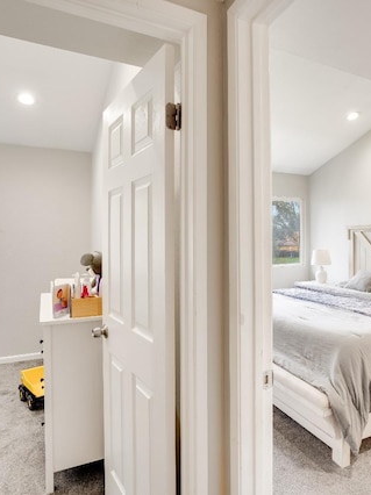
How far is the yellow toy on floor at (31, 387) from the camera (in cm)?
274.9
